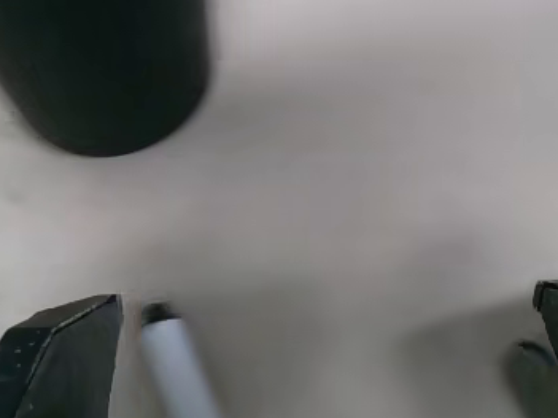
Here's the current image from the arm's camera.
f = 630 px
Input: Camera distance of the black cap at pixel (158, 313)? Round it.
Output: 16 cm.
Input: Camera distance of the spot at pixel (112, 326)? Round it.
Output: 10 cm.
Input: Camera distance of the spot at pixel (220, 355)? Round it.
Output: 15 cm.
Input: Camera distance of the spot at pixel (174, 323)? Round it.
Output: 15 cm.
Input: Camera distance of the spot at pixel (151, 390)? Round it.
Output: 15 cm.
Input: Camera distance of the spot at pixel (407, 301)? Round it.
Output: 16 cm.
